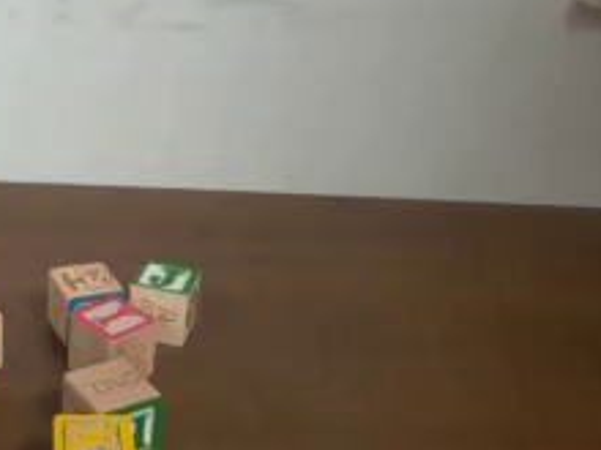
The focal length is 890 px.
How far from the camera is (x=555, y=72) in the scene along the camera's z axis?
2.192ft

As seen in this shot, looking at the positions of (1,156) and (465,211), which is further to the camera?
(465,211)

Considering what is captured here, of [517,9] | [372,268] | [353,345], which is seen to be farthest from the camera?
[517,9]

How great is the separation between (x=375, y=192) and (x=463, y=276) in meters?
0.121

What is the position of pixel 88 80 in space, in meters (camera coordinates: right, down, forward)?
(-0.141, -0.097, 0.586)

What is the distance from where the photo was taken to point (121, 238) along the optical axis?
0.549 m

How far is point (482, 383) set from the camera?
0.471m

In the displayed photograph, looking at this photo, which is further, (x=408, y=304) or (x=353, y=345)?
(x=408, y=304)

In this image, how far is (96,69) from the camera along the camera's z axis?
584mm

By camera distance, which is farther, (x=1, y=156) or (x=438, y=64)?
(x=438, y=64)

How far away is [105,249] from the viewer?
0.533 meters

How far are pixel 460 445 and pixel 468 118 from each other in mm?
305

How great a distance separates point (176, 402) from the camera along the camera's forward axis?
1.331 feet

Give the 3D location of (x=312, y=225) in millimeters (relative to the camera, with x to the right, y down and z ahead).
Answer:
(6, 0, 616)

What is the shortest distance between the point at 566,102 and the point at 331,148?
16.4 centimetres

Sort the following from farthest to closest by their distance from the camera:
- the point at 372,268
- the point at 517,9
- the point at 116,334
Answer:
the point at 517,9 > the point at 372,268 > the point at 116,334

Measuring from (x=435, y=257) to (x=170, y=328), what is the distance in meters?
0.215

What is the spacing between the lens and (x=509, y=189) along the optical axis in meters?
0.700

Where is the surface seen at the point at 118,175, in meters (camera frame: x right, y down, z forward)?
(-0.128, -0.035, 0.620)

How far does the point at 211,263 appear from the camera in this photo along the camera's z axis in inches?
21.29

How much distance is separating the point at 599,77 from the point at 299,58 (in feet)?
0.689

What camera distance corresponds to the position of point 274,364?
1.479 ft

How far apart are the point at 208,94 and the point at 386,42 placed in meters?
0.121
